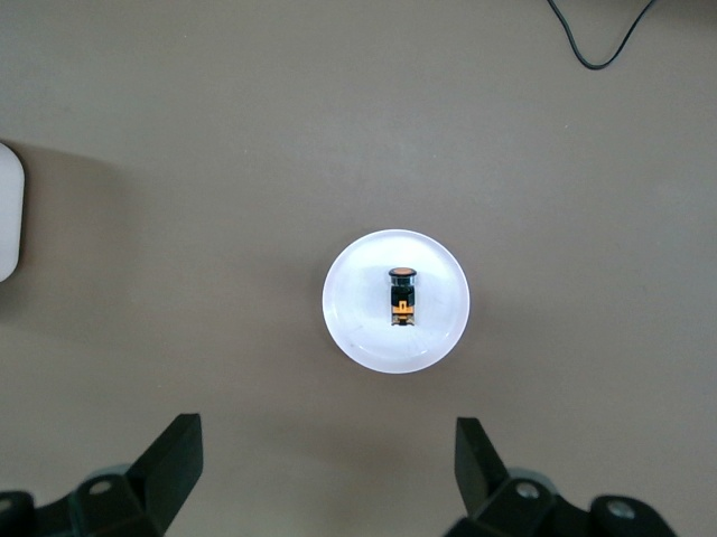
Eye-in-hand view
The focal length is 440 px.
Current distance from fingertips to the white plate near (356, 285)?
About 403 millimeters

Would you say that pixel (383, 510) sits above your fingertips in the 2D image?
No

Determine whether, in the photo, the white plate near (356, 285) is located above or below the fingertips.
Above

